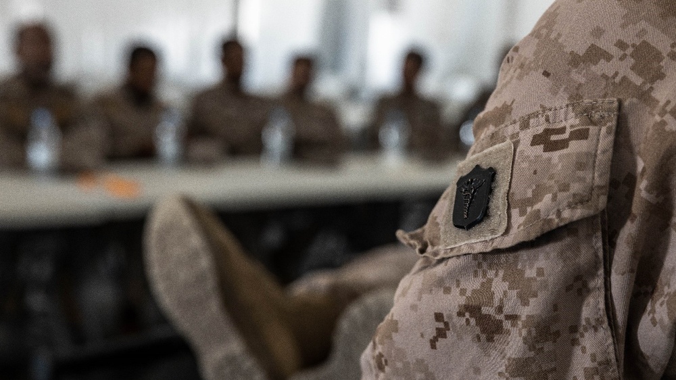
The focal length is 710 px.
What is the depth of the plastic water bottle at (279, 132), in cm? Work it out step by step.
Endpoints: (278, 106), (276, 164)
Physical size ≈ 24.4 cm
Size in the image = √((278 − 276)² + (164 − 106)²) = 58 px
Depth = focal length × physical size / size in the image = 710 × 24.4 / 58 = 298.7 cm
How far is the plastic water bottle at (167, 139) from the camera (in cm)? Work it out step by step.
Endpoints: (169, 107), (167, 164)
Physical size ≈ 21.5 cm
Size in the image = √((169 − 167)² + (164 − 107)²) = 57 px
Depth = focal length × physical size / size in the image = 710 × 21.5 / 57 = 267.8 cm
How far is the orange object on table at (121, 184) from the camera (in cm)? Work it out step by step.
Endpoints: (102, 181), (139, 192)
Physical size ≈ 11.7 cm
Size in the image = √((139 − 102)² + (192 − 181)²) = 39 px
Depth = focal length × physical size / size in the image = 710 × 11.7 / 39 = 213.0 cm
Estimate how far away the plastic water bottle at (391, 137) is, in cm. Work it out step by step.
Endpoints: (395, 110), (392, 164)
Physical size ≈ 26.5 cm
Size in the image = √((395 − 392)² + (164 − 110)²) = 54 px
Depth = focal length × physical size / size in the image = 710 × 26.5 / 54 = 348.4 cm
